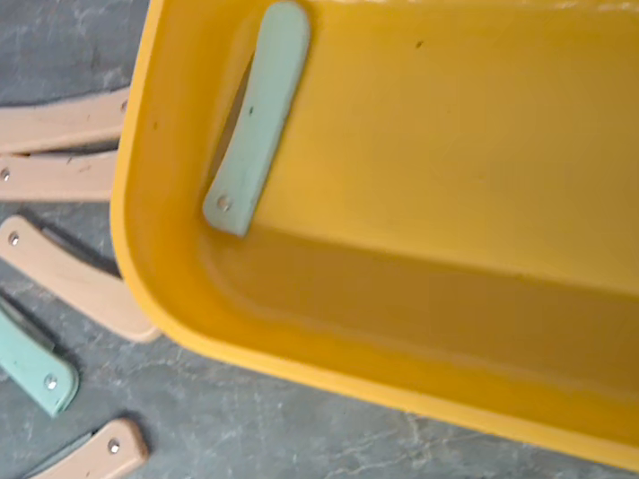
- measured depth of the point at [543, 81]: 26.0 cm
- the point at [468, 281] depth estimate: 25.1 cm
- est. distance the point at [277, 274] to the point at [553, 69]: 12.7 cm
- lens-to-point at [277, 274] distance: 25.8 cm
